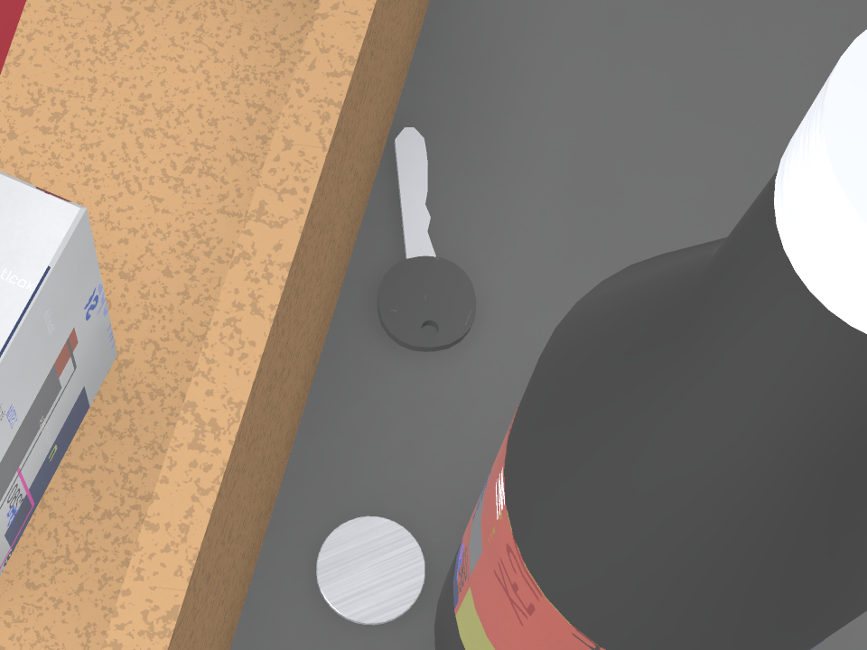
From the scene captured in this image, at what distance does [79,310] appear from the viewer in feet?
1.13

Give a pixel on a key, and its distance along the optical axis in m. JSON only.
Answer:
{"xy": [422, 273], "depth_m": 0.405}

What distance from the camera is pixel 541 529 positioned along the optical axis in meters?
0.25

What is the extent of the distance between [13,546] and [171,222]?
82 millimetres

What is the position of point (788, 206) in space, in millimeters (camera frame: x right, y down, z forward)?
(35, -12, 176)

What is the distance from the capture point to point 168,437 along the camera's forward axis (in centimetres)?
38.6

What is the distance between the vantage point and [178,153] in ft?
1.35

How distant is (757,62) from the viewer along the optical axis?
1.437 feet

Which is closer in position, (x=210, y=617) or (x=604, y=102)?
(x=210, y=617)

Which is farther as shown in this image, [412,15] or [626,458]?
[412,15]

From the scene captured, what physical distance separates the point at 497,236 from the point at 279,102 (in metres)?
0.06

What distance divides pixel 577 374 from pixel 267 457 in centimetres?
10.8

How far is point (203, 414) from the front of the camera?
0.27 m

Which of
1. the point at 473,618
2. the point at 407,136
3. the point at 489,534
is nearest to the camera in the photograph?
the point at 489,534

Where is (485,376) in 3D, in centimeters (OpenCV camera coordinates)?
(1.2, 1.2, 40.1)

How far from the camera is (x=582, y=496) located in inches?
9.36

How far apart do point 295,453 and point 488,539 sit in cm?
10.8

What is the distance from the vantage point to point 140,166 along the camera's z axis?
40.9cm
